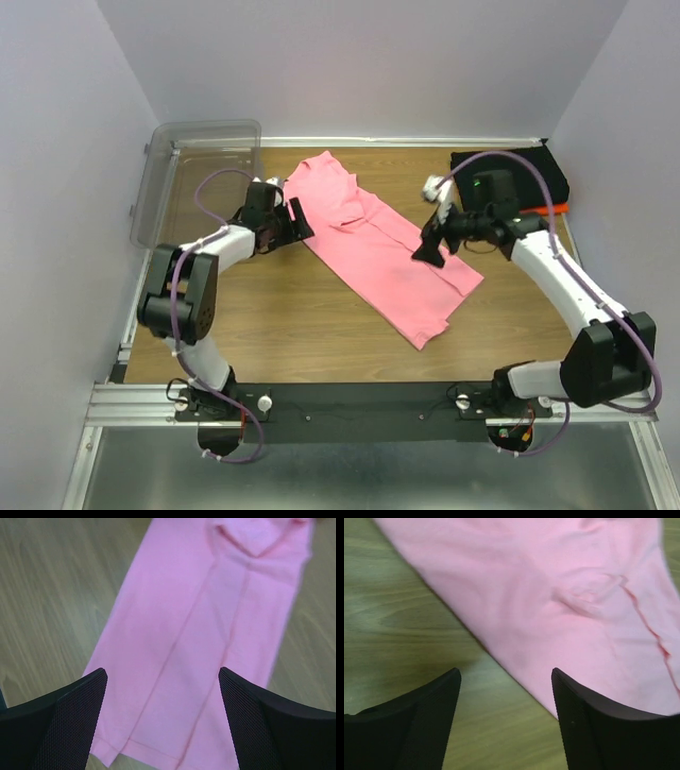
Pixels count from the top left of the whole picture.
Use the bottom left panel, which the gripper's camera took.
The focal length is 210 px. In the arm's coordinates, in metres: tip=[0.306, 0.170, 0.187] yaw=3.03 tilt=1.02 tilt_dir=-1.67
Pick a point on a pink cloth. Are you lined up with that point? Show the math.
Pink cloth: at (210, 622)
Where the gripper would land if lowered straight down: (168, 674)
Offset right in the image ≈ 0.063 m
Offset up in the image ≈ 0.075 m
Image right, in the arm's axes = (cos(yaw), sin(yaw)) = (cos(3.03), sin(3.03)) = (-0.994, 0.111)
Image up, in the arm's axes = (-sin(yaw), cos(yaw)) = (-0.111, -0.994)
Move = offset right × image right + offset up × image up = 0.063 × (-0.994, 0.111) + 0.075 × (-0.111, -0.994) = (-0.071, -0.068) m
New position = tip + move = (0.306, 0.170) + (-0.071, -0.068) = (0.235, 0.102) m
Distance to move = √((-0.071)² + (-0.068)²) = 0.098 m
Lined up (within 0.02 m)? 0.098 ≥ 0.02, so no
